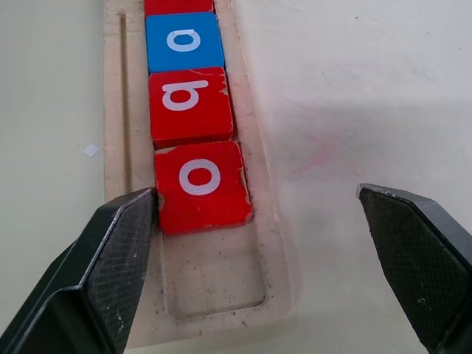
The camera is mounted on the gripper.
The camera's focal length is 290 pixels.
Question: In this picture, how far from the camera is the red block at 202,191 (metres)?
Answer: 0.099 metres

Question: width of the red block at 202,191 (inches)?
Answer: 1.2 inches

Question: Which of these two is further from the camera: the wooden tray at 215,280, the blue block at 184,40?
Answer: The blue block

